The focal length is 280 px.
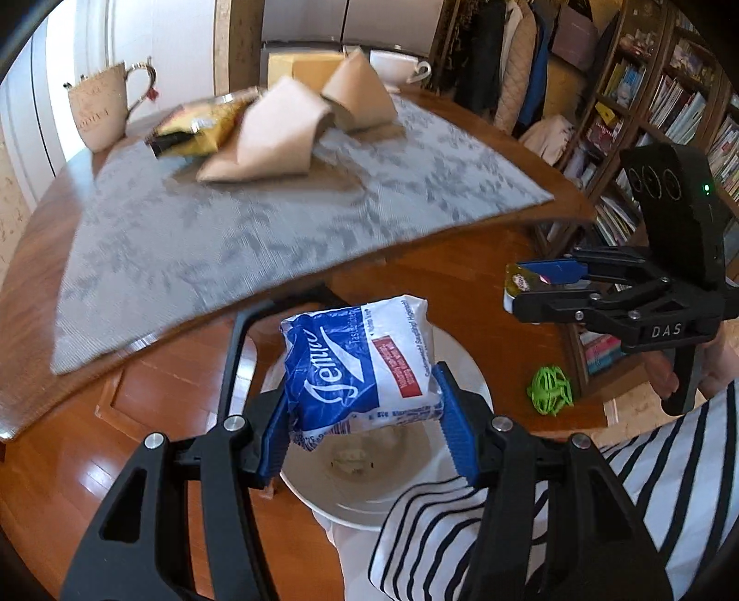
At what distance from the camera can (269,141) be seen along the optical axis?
0.470 ft

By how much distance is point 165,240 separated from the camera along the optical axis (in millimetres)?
128

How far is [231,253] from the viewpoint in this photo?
129 millimetres

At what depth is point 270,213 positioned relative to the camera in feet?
0.49

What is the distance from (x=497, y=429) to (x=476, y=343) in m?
0.96

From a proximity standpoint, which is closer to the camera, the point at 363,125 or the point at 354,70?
the point at 354,70

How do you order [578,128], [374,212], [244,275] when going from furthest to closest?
[578,128] > [374,212] > [244,275]

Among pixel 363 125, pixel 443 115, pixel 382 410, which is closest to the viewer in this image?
pixel 382 410

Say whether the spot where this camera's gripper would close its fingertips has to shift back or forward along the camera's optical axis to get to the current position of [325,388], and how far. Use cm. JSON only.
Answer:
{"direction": "back", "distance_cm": 3.6}

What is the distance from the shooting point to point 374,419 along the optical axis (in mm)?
95

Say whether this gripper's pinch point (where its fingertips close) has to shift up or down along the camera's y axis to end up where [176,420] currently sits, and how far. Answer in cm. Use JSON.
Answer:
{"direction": "down", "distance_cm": 31.7}

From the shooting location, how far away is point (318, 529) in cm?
62.1

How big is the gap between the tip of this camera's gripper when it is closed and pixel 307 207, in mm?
101

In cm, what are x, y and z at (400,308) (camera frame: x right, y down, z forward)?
(1.4, 0.2, 11.5)

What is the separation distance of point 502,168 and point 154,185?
32.1cm

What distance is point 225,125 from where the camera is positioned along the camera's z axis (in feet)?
0.47

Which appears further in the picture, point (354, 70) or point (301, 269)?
point (354, 70)

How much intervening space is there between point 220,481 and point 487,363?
0.99 metres

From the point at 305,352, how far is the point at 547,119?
168.9 centimetres

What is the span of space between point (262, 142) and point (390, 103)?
16.4 centimetres

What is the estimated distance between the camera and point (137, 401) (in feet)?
2.16

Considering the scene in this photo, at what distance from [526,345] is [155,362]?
1.36 meters

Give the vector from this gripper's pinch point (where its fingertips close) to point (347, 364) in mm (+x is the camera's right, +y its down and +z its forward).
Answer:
(-7, -13, -31)

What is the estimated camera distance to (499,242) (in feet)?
4.43

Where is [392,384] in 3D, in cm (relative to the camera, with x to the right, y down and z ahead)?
(0.9, 2.8, 9.6)

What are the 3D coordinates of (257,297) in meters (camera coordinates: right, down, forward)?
(-0.048, -0.003, 0.119)

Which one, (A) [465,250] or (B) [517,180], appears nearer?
(B) [517,180]
